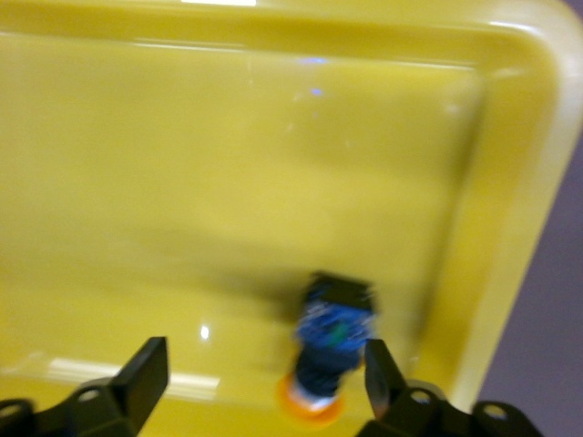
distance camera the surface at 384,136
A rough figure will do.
Approx. 0.16 m.

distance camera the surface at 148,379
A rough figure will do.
Approx. 0.13 m.

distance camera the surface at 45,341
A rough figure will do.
Approx. 0.23 m.

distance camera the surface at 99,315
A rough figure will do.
Approx. 0.22 m.

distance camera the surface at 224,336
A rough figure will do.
Approx. 0.22 m.

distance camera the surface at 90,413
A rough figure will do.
Approx. 0.10 m.

